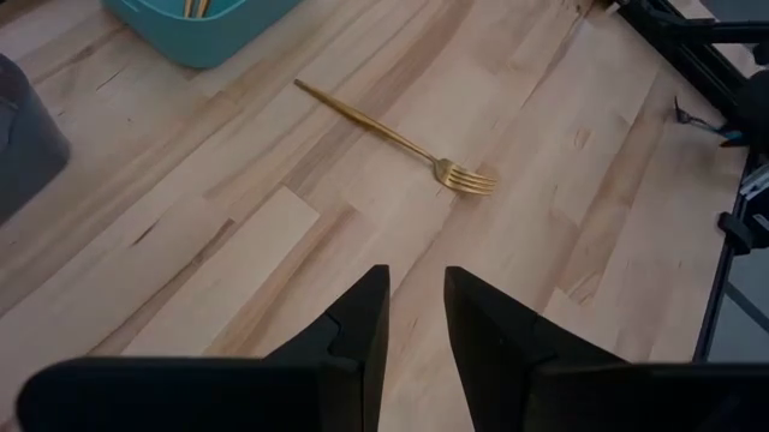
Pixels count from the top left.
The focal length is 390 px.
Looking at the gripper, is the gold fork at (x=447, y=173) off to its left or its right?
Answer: right
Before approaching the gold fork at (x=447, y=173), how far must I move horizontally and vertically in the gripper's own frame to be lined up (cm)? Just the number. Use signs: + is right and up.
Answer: (4.9, -3.4)
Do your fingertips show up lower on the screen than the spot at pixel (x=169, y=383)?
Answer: no
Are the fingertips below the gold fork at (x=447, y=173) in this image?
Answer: yes
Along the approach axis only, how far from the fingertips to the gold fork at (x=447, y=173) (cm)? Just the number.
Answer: 28.5
